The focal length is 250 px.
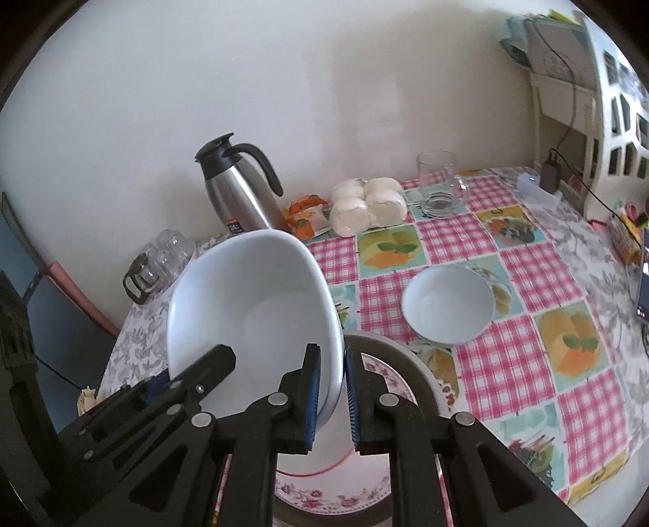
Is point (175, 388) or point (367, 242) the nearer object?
point (175, 388)

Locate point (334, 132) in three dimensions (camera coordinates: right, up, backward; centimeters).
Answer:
(1.3, 36.8, -51.8)

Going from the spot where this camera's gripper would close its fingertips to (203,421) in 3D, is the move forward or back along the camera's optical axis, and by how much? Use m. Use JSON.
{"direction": "back", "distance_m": 0.065}

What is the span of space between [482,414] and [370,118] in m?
0.610

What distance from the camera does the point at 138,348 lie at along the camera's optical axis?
0.491 metres

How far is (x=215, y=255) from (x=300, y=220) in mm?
382

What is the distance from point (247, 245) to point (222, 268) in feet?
0.083

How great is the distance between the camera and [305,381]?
0.090 meters

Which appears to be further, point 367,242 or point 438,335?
point 367,242

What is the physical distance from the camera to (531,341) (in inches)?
9.37

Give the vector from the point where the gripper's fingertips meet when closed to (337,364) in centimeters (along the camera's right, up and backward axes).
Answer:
(0.2, 0.5, 3.2)

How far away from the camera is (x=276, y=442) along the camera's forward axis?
0.217ft

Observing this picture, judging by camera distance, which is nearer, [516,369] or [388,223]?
[516,369]

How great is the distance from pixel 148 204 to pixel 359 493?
90.8cm

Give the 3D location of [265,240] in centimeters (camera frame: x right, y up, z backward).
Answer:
(-3.5, 2.5, -13.2)

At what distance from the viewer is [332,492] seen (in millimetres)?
182

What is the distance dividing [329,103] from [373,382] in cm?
59.1

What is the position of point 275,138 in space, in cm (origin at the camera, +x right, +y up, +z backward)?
(-13.2, 36.3, -52.7)

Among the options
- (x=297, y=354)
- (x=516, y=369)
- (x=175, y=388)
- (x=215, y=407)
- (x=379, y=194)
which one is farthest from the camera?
(x=379, y=194)

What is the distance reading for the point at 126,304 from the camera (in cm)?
102.6

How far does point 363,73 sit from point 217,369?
0.609 m

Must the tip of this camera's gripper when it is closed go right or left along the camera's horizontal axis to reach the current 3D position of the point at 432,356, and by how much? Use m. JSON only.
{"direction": "right", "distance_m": 0.128}

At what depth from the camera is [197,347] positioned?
5.66 inches

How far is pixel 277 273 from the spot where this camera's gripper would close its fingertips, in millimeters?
59

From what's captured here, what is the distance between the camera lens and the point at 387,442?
64 millimetres

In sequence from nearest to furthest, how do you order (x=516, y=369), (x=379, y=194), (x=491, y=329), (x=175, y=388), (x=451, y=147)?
(x=175, y=388) < (x=516, y=369) < (x=491, y=329) < (x=379, y=194) < (x=451, y=147)

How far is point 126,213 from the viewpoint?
0.648m
